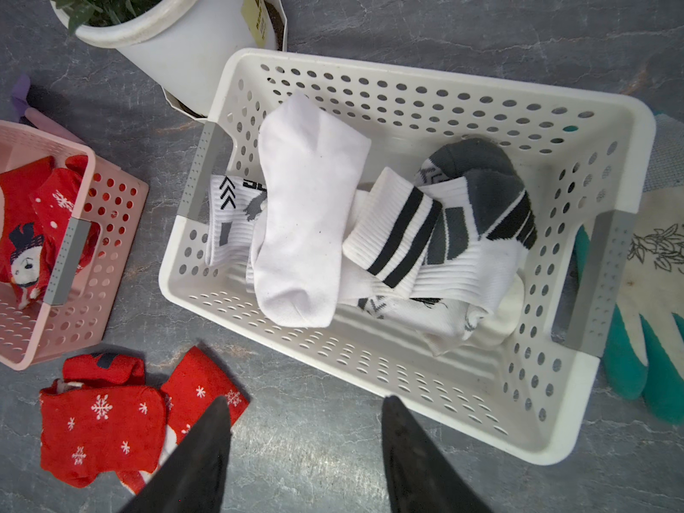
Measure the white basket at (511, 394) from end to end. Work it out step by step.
Actual span ≈ 29.3 cm
Edges: (193, 165), (616, 290)
Span in the image = √((616 - 193)² + (290 - 165)²) = 441 px
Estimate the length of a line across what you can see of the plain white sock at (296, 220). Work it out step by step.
Actual span ≈ 16.1 cm
Edges: (275, 322), (320, 110)
Span in the image = √((320 - 275)² + (322 - 110)²) = 217 px
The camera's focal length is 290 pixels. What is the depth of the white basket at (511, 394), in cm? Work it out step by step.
Distance from the camera = focal length × actual span / span in the image = 290 × 29.3 / 441 = 19.3 cm
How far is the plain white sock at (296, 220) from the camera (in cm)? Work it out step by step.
Distance from the camera = focal length × actual span / span in the image = 290 × 16.1 / 217 = 21.5 cm
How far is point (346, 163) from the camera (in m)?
0.230
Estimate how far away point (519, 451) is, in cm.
16.3
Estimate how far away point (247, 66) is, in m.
0.251
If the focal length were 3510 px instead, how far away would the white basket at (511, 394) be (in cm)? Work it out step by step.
Distance from the camera = focal length × actual span / span in the image = 3510 × 29.3 / 441 = 233.2 cm
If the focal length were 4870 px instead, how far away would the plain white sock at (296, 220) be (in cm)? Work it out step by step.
Distance from the camera = focal length × actual span / span in the image = 4870 × 16.1 / 217 = 361.3 cm
